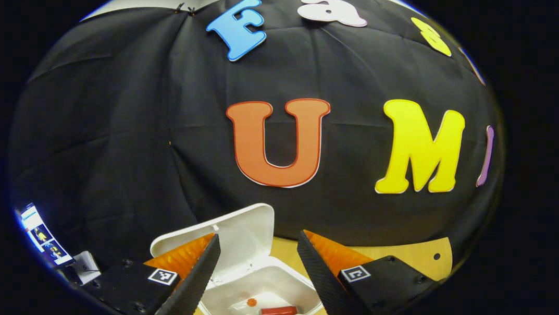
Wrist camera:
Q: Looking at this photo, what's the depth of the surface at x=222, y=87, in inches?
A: Looks like 18.0in.
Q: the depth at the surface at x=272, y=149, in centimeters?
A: Around 45.5cm.
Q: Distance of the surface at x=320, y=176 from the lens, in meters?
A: About 0.436m from the camera.
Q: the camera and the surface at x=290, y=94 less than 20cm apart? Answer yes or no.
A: no
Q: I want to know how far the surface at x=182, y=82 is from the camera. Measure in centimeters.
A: Approximately 48.8cm.
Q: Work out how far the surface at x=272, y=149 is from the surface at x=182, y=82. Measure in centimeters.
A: Around 45.3cm.
